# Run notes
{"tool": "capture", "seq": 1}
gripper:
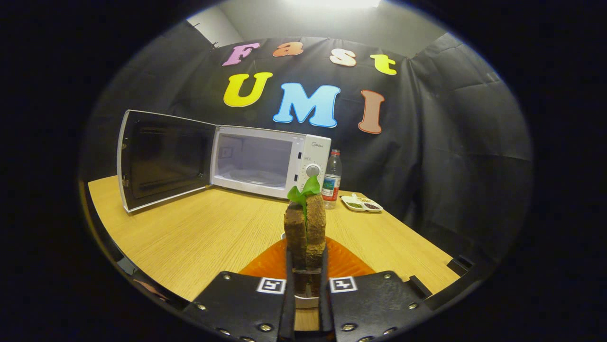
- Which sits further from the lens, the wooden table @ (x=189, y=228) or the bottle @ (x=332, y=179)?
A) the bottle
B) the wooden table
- A
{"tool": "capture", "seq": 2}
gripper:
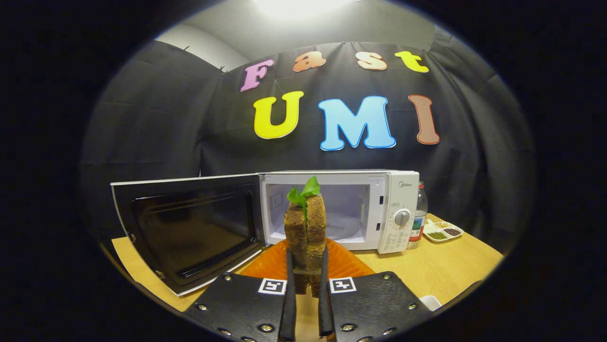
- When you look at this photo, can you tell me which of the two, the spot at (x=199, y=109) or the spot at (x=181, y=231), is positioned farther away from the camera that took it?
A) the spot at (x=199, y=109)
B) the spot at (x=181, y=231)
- A
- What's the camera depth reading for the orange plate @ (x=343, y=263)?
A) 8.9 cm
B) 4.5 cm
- A
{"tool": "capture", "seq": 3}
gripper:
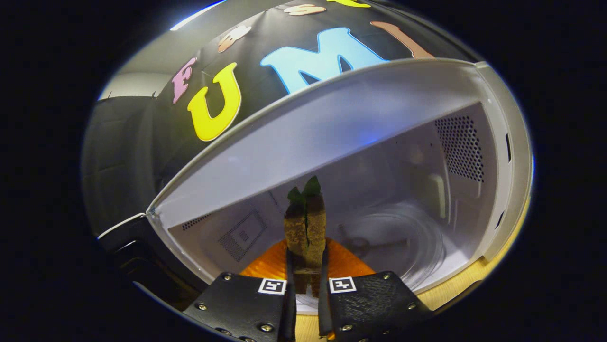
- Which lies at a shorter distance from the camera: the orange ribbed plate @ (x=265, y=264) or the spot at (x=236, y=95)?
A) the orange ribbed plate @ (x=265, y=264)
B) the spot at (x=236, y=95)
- A
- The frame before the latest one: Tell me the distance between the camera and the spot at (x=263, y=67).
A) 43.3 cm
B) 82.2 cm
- B
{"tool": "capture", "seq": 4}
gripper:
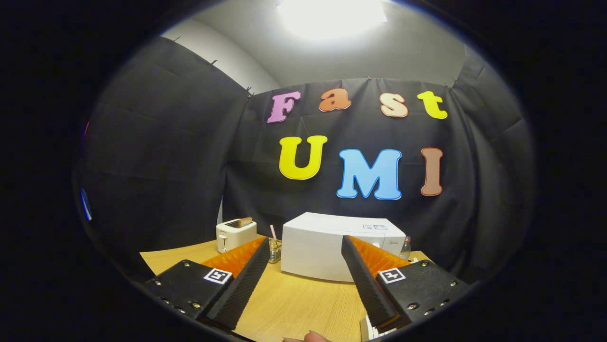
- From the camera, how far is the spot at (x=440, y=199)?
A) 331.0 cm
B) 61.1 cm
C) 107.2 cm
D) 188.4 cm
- B
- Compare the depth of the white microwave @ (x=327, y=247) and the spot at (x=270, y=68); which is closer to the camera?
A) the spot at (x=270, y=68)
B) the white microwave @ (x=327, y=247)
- B
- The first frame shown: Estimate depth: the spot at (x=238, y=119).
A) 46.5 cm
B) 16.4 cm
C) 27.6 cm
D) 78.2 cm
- D
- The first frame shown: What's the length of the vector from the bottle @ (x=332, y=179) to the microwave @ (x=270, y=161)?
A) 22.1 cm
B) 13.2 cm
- A
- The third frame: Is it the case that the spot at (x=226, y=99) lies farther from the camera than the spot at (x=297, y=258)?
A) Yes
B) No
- A
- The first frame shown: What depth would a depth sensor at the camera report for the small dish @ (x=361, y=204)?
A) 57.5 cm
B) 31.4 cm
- A
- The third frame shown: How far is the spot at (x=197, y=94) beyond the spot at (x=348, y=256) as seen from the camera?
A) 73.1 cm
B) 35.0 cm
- B
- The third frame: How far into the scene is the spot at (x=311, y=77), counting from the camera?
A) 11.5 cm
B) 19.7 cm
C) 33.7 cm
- C
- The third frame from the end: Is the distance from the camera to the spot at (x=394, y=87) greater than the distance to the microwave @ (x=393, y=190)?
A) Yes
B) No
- A
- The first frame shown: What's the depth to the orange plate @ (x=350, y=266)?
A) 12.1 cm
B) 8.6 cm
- B
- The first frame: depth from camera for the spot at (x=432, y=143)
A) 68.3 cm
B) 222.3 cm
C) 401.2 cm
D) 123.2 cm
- A
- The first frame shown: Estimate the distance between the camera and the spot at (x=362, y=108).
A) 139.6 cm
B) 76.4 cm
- B
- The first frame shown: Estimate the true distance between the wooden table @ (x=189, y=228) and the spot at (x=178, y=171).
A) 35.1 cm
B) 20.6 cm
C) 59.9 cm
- B
